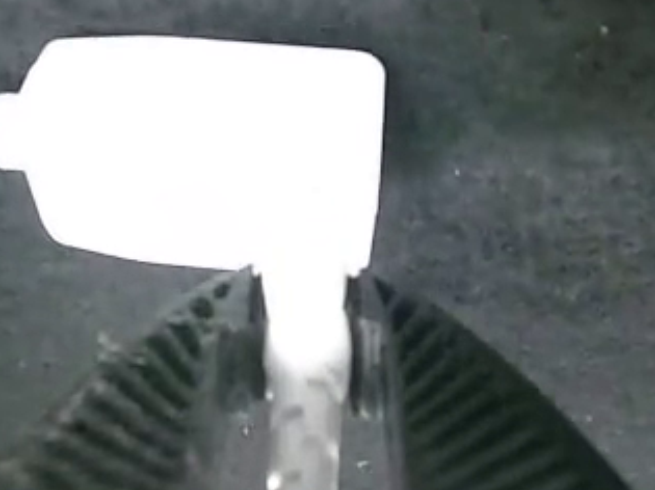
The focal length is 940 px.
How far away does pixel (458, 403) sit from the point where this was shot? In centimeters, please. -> 10.5 cm.
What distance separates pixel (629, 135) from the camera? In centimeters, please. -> Looks like 13.9 cm.
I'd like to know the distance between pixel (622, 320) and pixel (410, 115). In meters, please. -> 0.061 m or so.
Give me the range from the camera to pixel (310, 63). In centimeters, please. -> I'd say 12.7 cm.
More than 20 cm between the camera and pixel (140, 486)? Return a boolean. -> False
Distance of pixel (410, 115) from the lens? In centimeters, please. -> Looks like 14.0 cm.
